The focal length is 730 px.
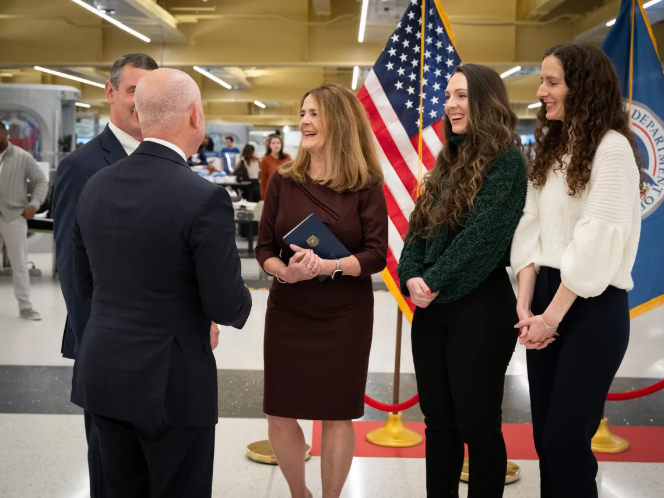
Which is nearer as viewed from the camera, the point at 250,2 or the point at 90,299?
the point at 90,299

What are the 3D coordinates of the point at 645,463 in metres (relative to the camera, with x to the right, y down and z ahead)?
(1.47, 1.01, 3.41)

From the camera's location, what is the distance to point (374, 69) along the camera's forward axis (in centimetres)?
362

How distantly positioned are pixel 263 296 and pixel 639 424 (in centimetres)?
468

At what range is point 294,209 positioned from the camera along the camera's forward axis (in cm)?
270

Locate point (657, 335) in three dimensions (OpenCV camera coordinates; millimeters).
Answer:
(2934, 781, 6570)

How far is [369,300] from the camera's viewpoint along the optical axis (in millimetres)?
2761

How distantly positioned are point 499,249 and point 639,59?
183 cm

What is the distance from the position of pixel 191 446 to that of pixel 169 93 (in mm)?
902

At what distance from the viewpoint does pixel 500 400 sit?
2392mm

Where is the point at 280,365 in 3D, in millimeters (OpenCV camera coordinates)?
(-192, 437, 2711)

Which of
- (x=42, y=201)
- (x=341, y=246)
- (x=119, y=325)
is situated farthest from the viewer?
(x=42, y=201)

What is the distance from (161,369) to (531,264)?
3.87 feet

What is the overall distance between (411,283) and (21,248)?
5526mm

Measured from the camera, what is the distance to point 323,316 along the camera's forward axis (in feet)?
8.74

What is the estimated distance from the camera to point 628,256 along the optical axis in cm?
213

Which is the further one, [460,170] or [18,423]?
[18,423]

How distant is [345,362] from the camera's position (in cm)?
269

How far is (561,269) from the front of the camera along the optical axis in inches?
82.4

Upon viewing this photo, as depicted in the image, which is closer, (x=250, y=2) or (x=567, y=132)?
(x=567, y=132)

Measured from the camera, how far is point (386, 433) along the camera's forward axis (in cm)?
366

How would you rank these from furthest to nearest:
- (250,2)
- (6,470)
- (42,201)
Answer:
(250,2) → (42,201) → (6,470)

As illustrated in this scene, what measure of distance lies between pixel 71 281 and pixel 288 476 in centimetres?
115
